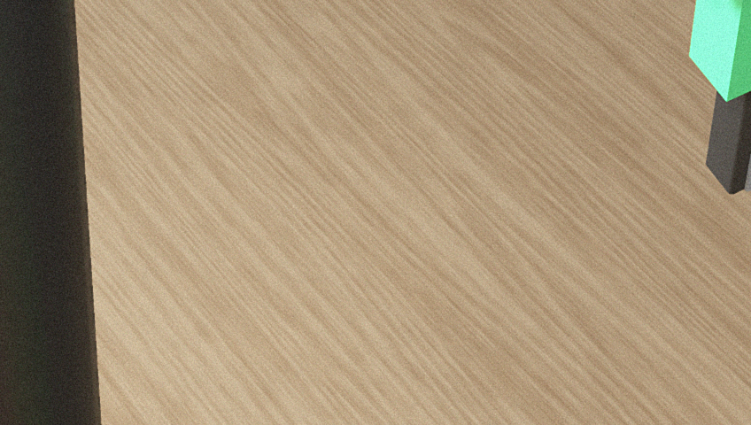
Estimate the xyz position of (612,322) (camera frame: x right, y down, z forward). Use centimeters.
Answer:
(23.6, 11.0, 207.2)

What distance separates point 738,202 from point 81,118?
5.957 feet

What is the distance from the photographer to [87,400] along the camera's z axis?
0.49 metres

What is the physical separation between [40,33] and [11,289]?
0.07 meters

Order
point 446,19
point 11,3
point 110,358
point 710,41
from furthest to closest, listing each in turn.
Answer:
point 446,19 → point 110,358 → point 710,41 → point 11,3

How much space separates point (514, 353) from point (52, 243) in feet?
5.27

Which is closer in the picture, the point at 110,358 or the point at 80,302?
the point at 80,302

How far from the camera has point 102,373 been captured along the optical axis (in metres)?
2.01

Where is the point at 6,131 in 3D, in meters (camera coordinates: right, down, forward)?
(-0.075, -0.017, 0.424)

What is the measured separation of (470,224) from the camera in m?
2.18

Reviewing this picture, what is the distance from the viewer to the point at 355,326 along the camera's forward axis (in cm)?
206.4

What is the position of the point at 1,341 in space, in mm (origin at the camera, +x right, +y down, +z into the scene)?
(-83, 29, 461)

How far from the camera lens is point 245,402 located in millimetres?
1986

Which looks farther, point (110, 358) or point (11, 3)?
point (110, 358)

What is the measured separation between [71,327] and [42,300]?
0.049 ft

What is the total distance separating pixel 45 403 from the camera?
0.48m

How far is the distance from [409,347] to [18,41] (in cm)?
164.3

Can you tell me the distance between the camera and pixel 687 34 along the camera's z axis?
2.42 metres

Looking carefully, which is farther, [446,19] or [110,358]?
[446,19]

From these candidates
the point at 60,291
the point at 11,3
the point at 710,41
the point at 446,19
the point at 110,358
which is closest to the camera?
the point at 11,3

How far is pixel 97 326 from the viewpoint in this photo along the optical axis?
205.9cm

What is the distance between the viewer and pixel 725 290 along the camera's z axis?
2.11m

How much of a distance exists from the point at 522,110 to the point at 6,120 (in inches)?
75.31
